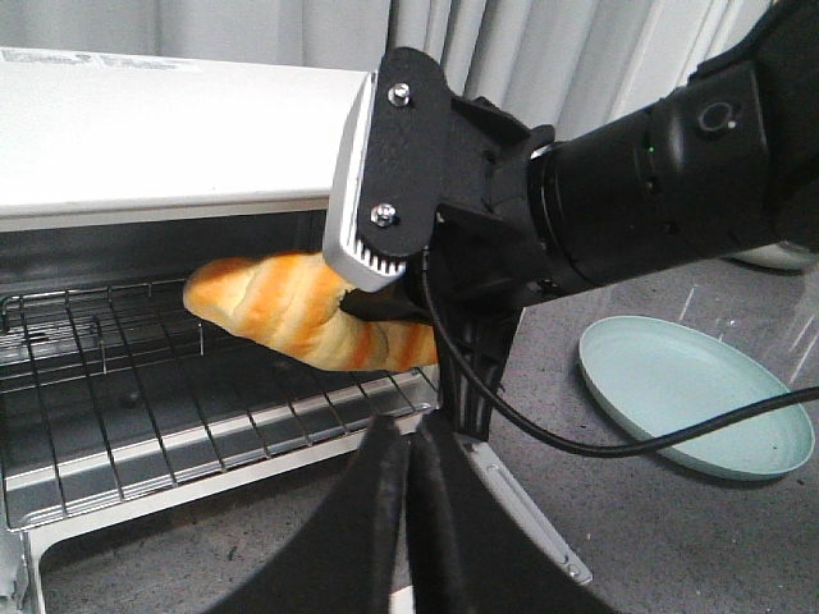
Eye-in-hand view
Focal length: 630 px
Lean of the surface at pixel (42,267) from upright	6 degrees
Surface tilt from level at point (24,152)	2 degrees
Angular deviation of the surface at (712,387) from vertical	88 degrees
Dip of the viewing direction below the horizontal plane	33 degrees
